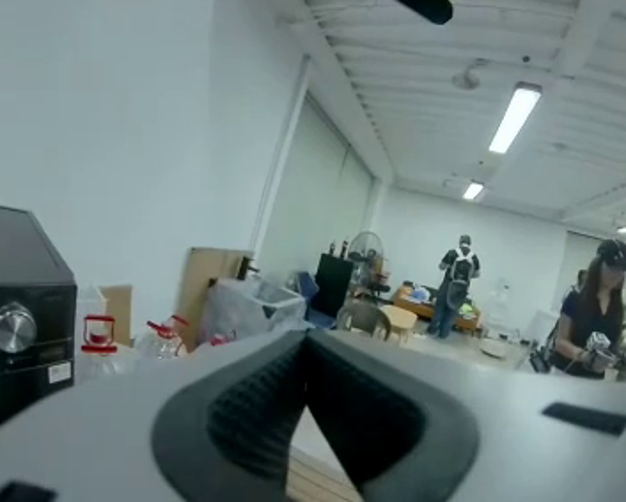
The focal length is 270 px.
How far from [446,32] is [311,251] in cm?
257.7

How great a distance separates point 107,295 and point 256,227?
111.1 centimetres

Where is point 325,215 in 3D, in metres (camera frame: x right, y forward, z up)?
(0.159, 3.357, 0.444)

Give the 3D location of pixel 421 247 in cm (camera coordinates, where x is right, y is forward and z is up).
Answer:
(219.0, 528.8, 3.1)

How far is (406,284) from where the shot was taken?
5414 millimetres

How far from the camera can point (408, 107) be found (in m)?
2.529

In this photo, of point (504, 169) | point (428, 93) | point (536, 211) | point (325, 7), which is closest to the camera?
point (325, 7)

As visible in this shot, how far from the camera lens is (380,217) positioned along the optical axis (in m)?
5.510

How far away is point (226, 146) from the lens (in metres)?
1.438

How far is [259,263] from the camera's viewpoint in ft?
7.668

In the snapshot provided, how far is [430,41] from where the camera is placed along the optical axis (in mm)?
1484

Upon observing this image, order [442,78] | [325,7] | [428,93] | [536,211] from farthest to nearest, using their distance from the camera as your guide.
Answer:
[536,211]
[428,93]
[442,78]
[325,7]

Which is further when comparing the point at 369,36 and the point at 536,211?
the point at 536,211

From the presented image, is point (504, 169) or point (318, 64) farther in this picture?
point (504, 169)

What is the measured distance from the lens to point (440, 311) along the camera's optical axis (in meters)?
4.193

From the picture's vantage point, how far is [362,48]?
5.838 feet

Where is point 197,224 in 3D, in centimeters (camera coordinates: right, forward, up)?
(-65.8, 144.9, 13.9)

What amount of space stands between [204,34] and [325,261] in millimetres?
2278

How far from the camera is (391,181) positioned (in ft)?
17.701

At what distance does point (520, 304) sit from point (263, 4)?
605.0cm

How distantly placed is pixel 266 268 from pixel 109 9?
218.9cm

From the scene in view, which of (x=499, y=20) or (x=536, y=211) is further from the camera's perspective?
(x=536, y=211)

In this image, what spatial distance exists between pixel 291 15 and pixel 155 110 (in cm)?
119.6
